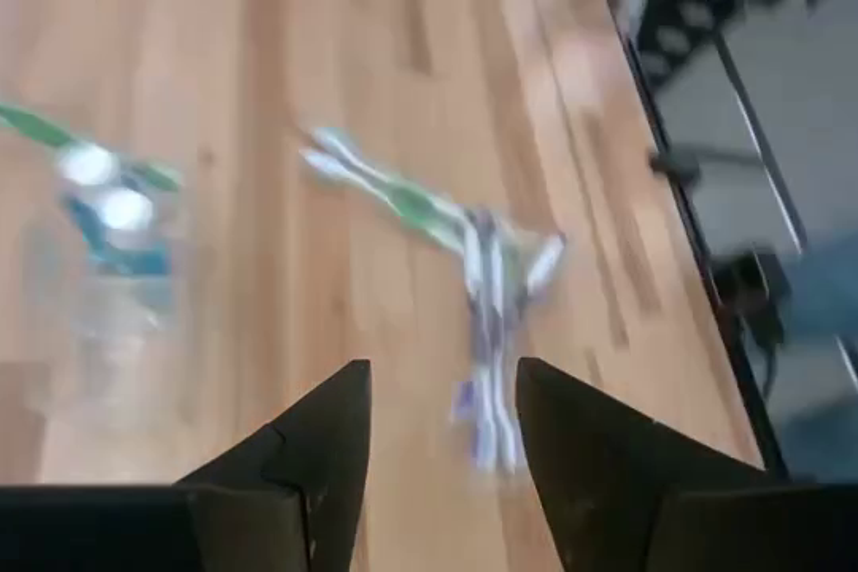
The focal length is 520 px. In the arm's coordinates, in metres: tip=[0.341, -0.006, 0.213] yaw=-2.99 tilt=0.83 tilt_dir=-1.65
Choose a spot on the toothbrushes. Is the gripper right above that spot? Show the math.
Toothbrushes: at (483, 294)
Going straight down, the gripper lands at: (331, 484)
Offset right in the image ≈ 0.101 m
Offset up in the image ≈ 0.132 m
Image right, in the arm's axes = (cos(yaw), sin(yaw)) = (cos(-2.99), sin(-2.99)) = (-0.989, -0.151)
Image up, in the arm's axes = (-sin(yaw), cos(yaw)) = (0.151, -0.989)
Move = offset right · image right + offset up · image up = 0.101 · (-0.989, -0.151) + 0.132 · (0.151, -0.989) = (-0.080, -0.146) m
Target = tip + move = (0.341, -0.006) + (-0.080, -0.146) = (0.261, -0.152) m
Distance to move = √((-0.080)² + (-0.146)²) = 0.166 m
Lined up (within 0.02 m)? 0.166 ≥ 0.02, so no
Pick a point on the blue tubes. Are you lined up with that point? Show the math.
Blue tubes: at (115, 223)
Going straight down, the gripper lands at: (331, 484)
Offset right in the image ≈ -0.150 m
Offset up in the image ≈ 0.151 m
Image right, in the arm's axes = (cos(yaw), sin(yaw)) = (cos(-2.99), sin(-2.99)) = (-0.989, -0.151)
Image up, in the arm's axes = (-sin(yaw), cos(yaw)) = (0.151, -0.989)
Move = offset right · image right + offset up · image up = -0.150 · (-0.989, -0.151) + 0.151 · (0.151, -0.989) = (0.171, -0.127) m
Target = tip + move = (0.341, -0.006) + (0.171, -0.127) = (0.512, -0.133) m
Distance to move = √(0.171² + (-0.127)²) = 0.213 m
Lined up (within 0.02 m)? 0.213 ≥ 0.02, so no
